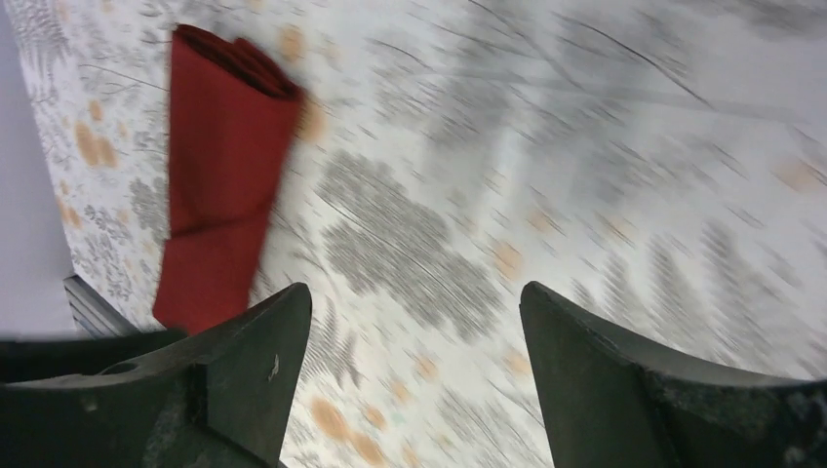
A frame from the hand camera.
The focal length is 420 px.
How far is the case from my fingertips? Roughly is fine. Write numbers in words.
Nineteen centimetres
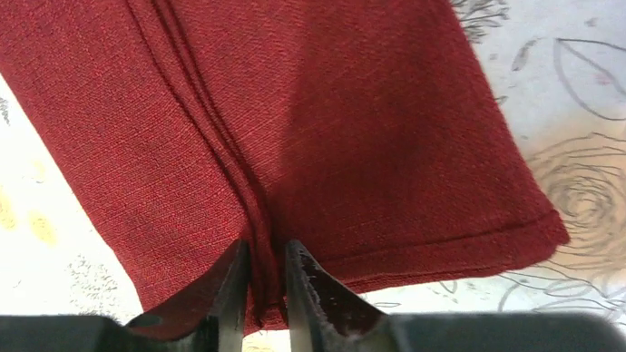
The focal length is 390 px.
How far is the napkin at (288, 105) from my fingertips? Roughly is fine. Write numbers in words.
Five centimetres
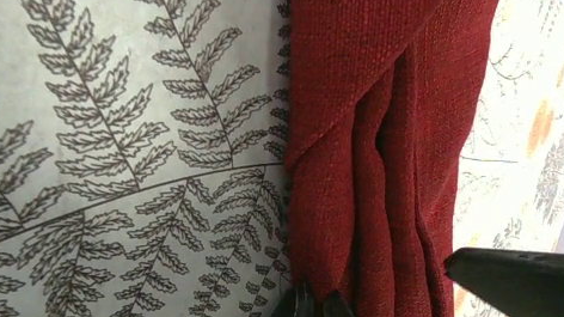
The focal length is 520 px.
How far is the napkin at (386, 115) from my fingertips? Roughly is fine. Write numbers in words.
Five centimetres
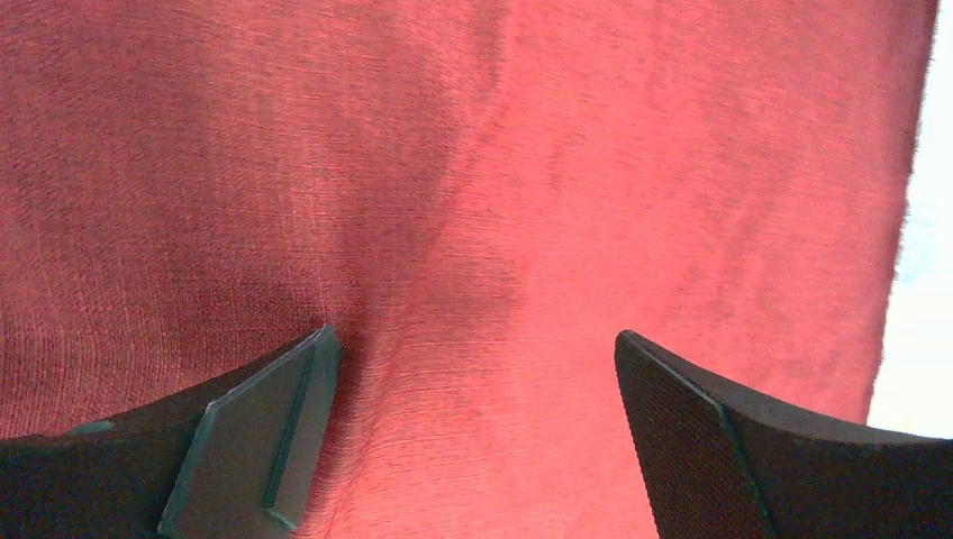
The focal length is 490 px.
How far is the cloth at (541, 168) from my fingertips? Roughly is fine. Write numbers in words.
Seven centimetres
